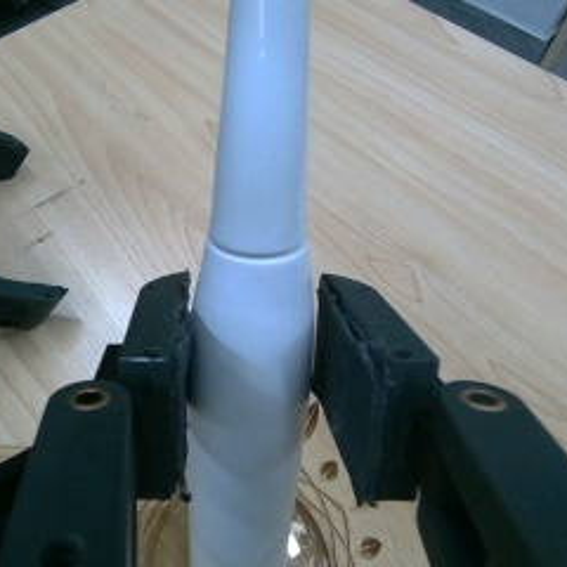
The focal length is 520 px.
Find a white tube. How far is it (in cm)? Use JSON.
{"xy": [253, 305], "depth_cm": 8.4}
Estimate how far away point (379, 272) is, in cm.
24.3
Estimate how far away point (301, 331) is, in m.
0.089
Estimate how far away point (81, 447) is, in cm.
6.1
